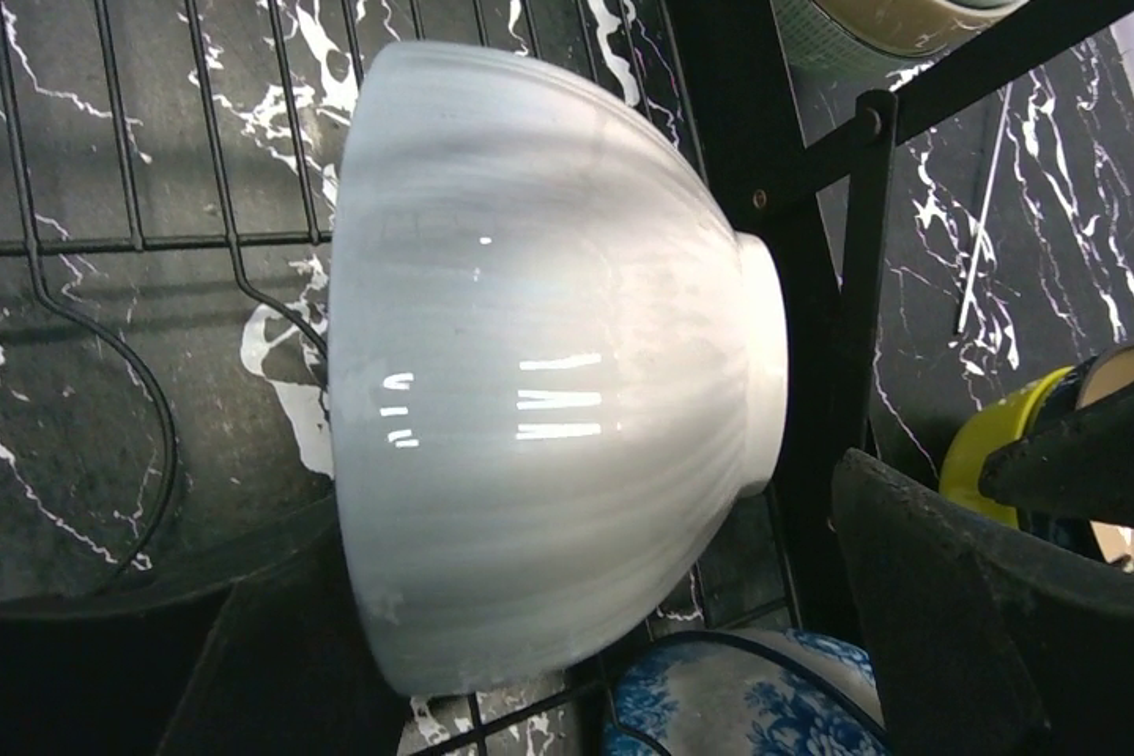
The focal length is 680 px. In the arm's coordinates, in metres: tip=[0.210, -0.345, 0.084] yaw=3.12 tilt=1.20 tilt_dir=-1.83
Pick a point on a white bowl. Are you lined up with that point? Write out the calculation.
White bowl: pixel (556, 366)
Where the gripper would land if lowered vertically: (638, 465)
Error right in the picture ≈ -0.042 m
Error up in the picture ≈ 0.002 m
Picture right, in the arm's axes = (cos(yaw), sin(yaw)) = (cos(3.12), sin(3.12)) = (-1.000, 0.022)
Picture up, in the arm's axes = (-sin(yaw), cos(yaw)) = (-0.022, -1.000)
Move = error right × picture right + error up × picture up = -0.042 × (-1.000, 0.022) + 0.002 × (-0.022, -1.000) = (0.042, -0.003) m
Target = tip + move = (0.210, -0.345) + (0.042, -0.003) = (0.252, -0.348) m
Distance to move = √(0.042² + (-0.003)²) = 0.042 m
Lined up (within 0.02 m)? 0.042 ≥ 0.02, so no
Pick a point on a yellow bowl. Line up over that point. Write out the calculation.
Yellow bowl: pixel (997, 421)
Where the gripper would land if lowered vertically: (638, 465)
Error right in the picture ≈ 0.174 m
Error up in the picture ≈ 0.032 m
Picture right, in the arm's axes = (cos(yaw), sin(yaw)) = (cos(3.12), sin(3.12)) = (-1.000, 0.022)
Picture up, in the arm's axes = (-sin(yaw), cos(yaw)) = (-0.022, -1.000)
Move = error right × picture right + error up × picture up = 0.174 × (-1.000, 0.022) + 0.032 × (-0.022, -1.000) = (-0.175, -0.028) m
Target = tip + move = (0.210, -0.345) + (-0.175, -0.028) = (0.035, -0.373) m
Distance to move = √((-0.175)² + (-0.028)²) = 0.177 m
Lined up already (within 0.02 m)? 0.177 ≥ 0.02, so no
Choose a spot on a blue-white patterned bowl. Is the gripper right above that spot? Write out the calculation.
Blue-white patterned bowl: pixel (714, 700)
Where the gripper would land if lowered vertically: (638, 465)
Error right in the picture ≈ 0.048 m
Error up in the picture ≈ -0.059 m
Picture right, in the arm's axes = (cos(yaw), sin(yaw)) = (cos(3.12), sin(3.12)) = (-1.000, 0.022)
Picture up, in the arm's axes = (-sin(yaw), cos(yaw)) = (-0.022, -1.000)
Move = error right × picture right + error up × picture up = 0.048 × (-1.000, 0.022) + (-0.059) × (-0.022, -1.000) = (-0.047, 0.060) m
Target = tip + move = (0.210, -0.345) + (-0.047, 0.060) = (0.163, -0.285) m
Distance to move = √((-0.047)² + 0.060²) = 0.076 m
Lined up (within 0.02 m)? 0.076 ≥ 0.02, so no
